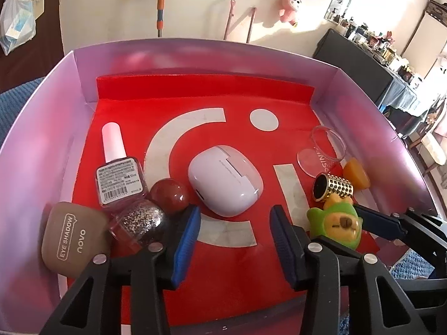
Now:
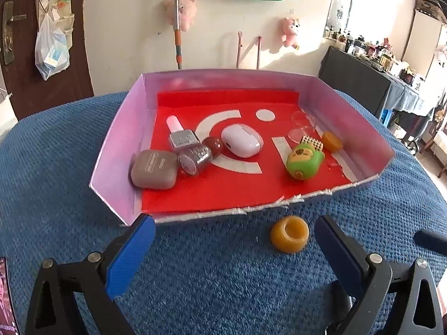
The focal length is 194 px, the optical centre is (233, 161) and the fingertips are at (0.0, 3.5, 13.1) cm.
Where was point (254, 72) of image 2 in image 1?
[250, 49]
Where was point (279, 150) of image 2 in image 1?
[285, 191]
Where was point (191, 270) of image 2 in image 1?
out of view
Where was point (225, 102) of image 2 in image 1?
[203, 94]
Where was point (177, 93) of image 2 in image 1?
[130, 78]
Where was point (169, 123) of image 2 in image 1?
[105, 138]
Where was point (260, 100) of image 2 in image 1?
[256, 93]
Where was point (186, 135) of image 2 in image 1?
[123, 173]
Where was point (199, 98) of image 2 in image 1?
[164, 86]
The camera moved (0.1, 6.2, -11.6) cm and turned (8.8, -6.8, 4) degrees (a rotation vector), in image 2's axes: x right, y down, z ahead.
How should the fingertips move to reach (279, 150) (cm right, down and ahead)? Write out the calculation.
In image 1: (285, 191)
Lens distortion: small
Without the rotation = (285, 191) rotated by (-8.8, 6.8, -4) degrees = (316, 220)
Parallax in y = 220 - 150 = 70 px
Pixels from centre = 220 - 161 = 59 px
Depth = (focal length * move down - pixels from centre * move ahead) / parallax = (194 * 6.2 - 59 * (-11.6)) / 70 = (1202.8 - (-684.4)) / 70 = 1887.2 / 70 = 27.0 cm
Right of the camera = (x - centre x) * depth / focal length = (279 - 233) * 27.0 / 194 = 6.4 cm
Down from the camera = (y - centre y) * depth / focal length = (150 - 161) * 27.0 / 194 = -1.5 cm
Offset = (right, down, depth) - fingertips = (6.4, -1.5, 27.0) - (0.0, 3.5, 13.1) = (6.4, -5.0, 13.9) cm
If I closed now, would that point be between the fingertips? no
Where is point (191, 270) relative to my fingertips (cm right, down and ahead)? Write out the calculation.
In image 1: out of view, so can't triangulate
Depth ≈ 14.2 cm
Right of the camera ≈ -3.5 cm
Down from the camera ≈ 9.2 cm
Offset = (right, down, depth) - fingertips = (-3.5, 9.2, 14.2) - (0.0, 3.5, 13.1) = (-3.5, 5.7, 1.1) cm
If I closed now, would that point be between the fingertips? no
